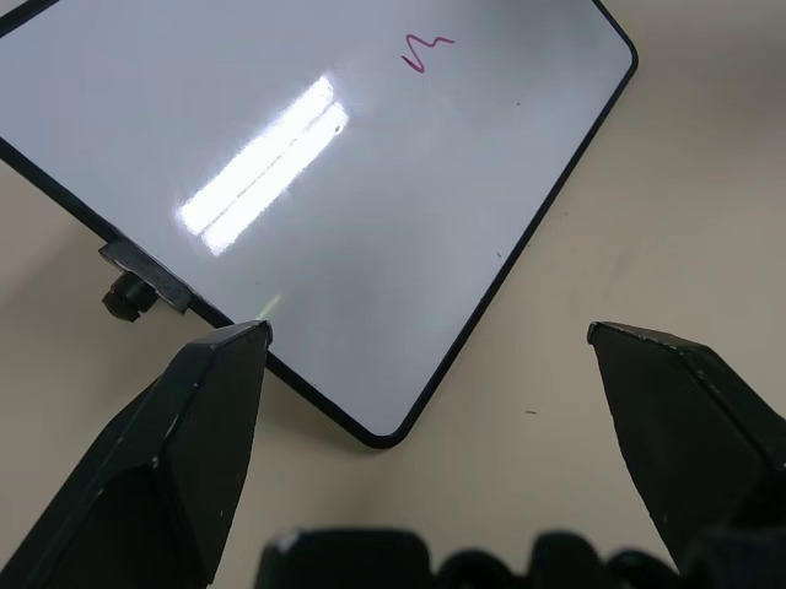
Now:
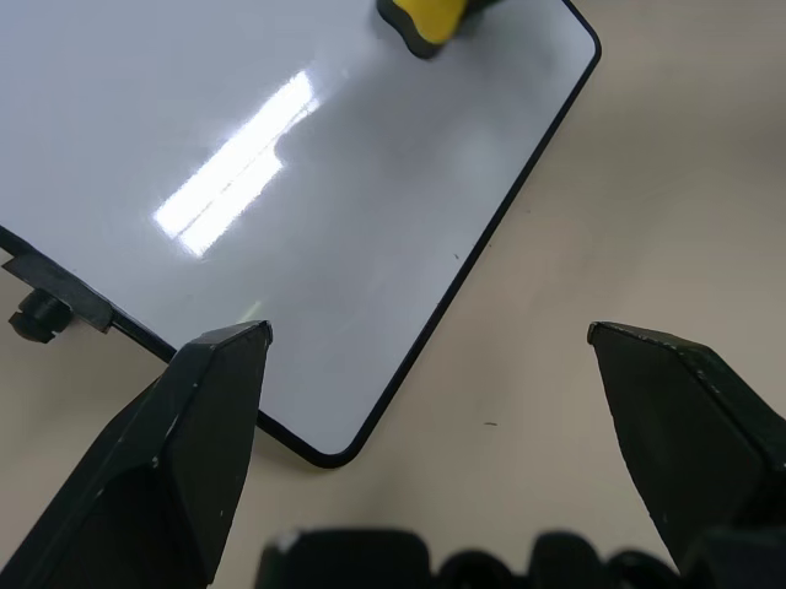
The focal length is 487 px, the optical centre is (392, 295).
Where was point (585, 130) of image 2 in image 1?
[625, 136]
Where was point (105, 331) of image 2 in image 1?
[183, 313]
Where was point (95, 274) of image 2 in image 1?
[175, 260]
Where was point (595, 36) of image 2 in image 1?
[631, 46]
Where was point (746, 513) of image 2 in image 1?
on the gripper
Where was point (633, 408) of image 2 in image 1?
on the gripper
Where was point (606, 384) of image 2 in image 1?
on the gripper
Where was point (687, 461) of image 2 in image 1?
on the gripper
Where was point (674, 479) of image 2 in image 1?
on the gripper
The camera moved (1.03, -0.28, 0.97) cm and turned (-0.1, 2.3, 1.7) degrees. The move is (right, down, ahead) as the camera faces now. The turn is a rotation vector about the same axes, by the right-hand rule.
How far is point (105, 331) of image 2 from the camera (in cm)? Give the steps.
Same point in image 1: (183, 313)
Lens distortion: small
Corrected for the turn = (183, 313) rotated by (0.1, -2.3, -1.7) degrees = (160, 319)
Disparity in x = 160 − 105 = 55 px
Pixels from centre = 160 − 392 = -232 px
Depth = (focal length × move right − pixels from centre × move ahead) ÷ disparity = (487 × 1.03 − (-232) × 0.97) ÷ 55 = (501.61 − (-225.04)) ÷ 55 = 726.65 ÷ 55 = 13.2 cm
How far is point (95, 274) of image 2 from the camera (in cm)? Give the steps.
Same point in image 1: (175, 260)
Lens distortion: small
Corrected for the turn = (175, 260) rotated by (0.1, -2.3, -1.7) degrees = (150, 265)
Disparity in x = 150 − 95 = 55 px
Pixels from centre = 150 − 392 = -242 px
Depth = (focal length × move right − pixels from centre × move ahead) ÷ disparity = (487 × 1.03 − (-242) × 0.97) ÷ 55 = (501.61 − (-234.74)) ÷ 55 = 736.35 ÷ 55 = 13.4 cm
